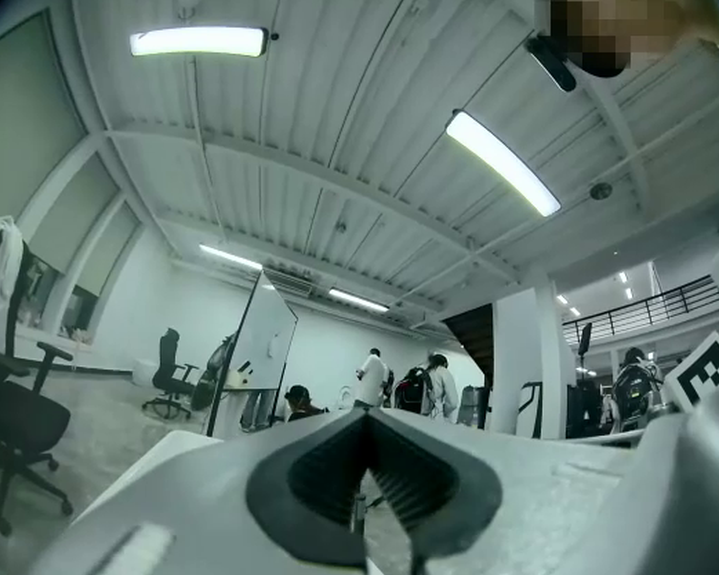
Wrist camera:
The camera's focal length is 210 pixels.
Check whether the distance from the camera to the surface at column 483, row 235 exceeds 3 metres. no
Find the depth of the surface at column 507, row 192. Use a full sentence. The surface at column 507, row 192 sits 1.65 metres from the camera.
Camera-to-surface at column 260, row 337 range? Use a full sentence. In camera coordinates, the surface at column 260, row 337 has a depth of 1.52 metres.
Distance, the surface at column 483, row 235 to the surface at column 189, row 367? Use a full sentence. The actual distance between the surface at column 483, row 235 and the surface at column 189, row 367 is close to 4.34 metres.
